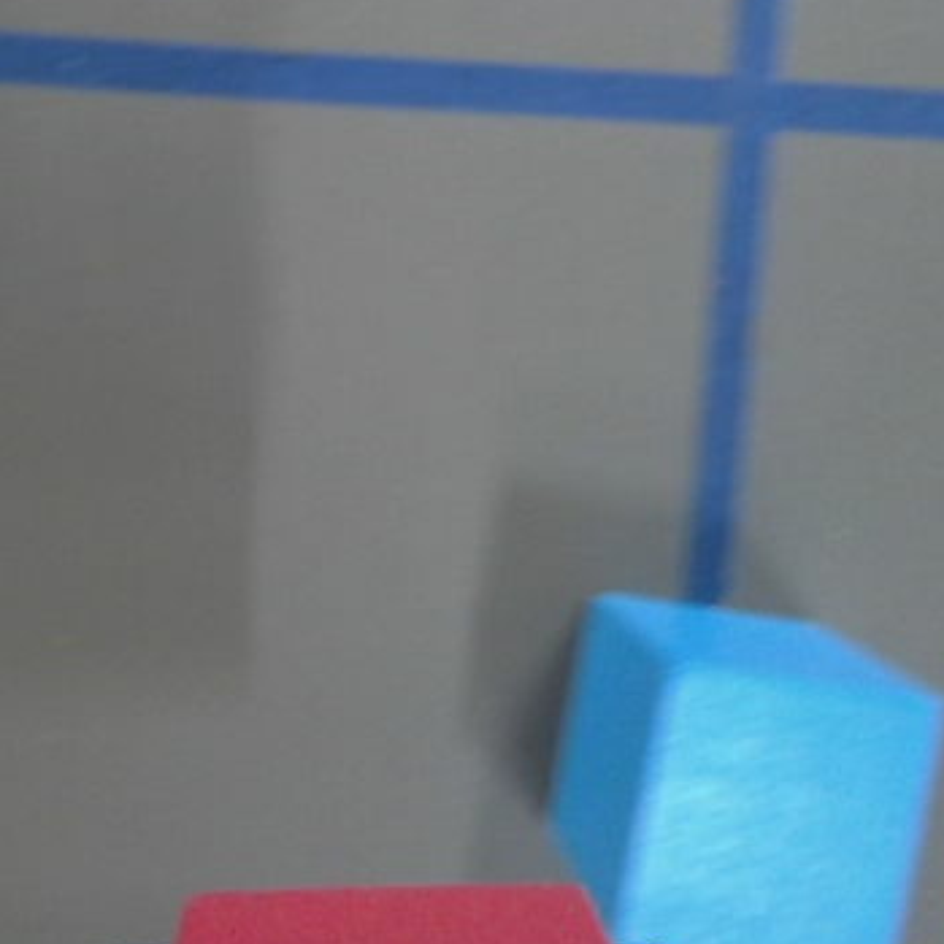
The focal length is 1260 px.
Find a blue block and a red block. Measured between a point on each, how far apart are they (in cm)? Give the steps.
Blue block: at (747, 761), depth: about 22.9 cm
Red block: at (358, 929), depth: about 14.5 cm
Difference across the image: about 7.6 cm
Depth difference = 22.9 - 14.5 = 8.4 cm
Straight-line distance = sqrt(difference across the image^2 + depth difference^2) = sqrt(7.6^2 + 8.4^2) = 11.3 cm
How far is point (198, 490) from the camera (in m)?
0.270
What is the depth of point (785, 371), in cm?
27.3
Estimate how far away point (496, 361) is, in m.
0.270
